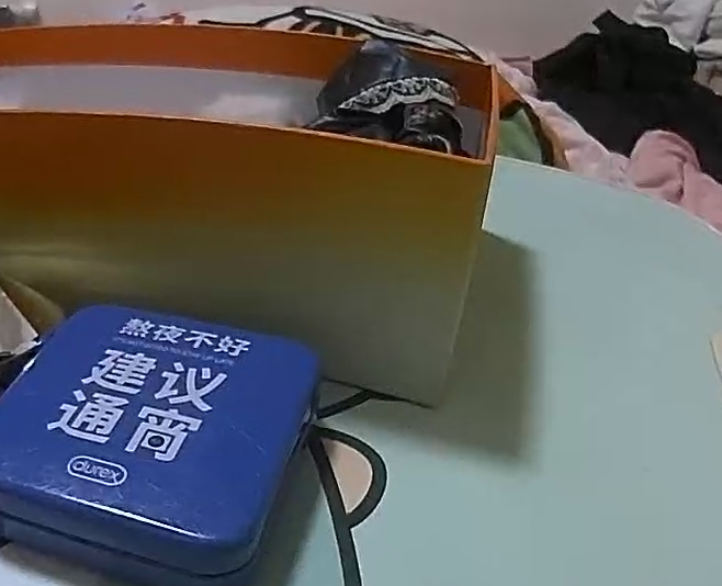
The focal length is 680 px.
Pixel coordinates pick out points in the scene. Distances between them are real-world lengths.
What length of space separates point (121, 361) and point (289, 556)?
52 millimetres

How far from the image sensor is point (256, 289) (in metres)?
0.15

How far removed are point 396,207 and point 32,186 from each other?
86mm

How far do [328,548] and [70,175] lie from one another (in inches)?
3.99

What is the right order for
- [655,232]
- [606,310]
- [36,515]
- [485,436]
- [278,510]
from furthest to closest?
1. [655,232]
2. [606,310]
3. [485,436]
4. [278,510]
5. [36,515]

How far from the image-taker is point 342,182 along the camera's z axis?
0.14 metres

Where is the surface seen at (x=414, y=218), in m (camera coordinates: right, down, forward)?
(0.011, -0.015, 0.138)

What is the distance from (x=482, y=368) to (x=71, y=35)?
209mm

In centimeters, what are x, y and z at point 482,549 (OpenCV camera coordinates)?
(2.6, 4.8, 12.5)

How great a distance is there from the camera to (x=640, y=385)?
0.18m

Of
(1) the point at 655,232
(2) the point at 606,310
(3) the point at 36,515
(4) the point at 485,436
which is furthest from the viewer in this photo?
(1) the point at 655,232

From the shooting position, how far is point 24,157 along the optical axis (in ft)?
0.48

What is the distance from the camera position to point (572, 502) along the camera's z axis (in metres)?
0.14

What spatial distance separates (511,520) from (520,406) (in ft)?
0.13

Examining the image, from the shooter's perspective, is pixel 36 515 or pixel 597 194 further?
pixel 597 194

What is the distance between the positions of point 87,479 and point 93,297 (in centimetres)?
7.2

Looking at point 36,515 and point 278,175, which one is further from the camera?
point 278,175

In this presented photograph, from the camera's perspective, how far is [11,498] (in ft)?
0.33

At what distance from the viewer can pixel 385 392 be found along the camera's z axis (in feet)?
0.54

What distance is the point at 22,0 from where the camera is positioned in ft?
4.59

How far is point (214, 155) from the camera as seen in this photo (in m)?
0.14

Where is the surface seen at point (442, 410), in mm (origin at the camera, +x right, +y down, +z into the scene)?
(20, 27, 161)
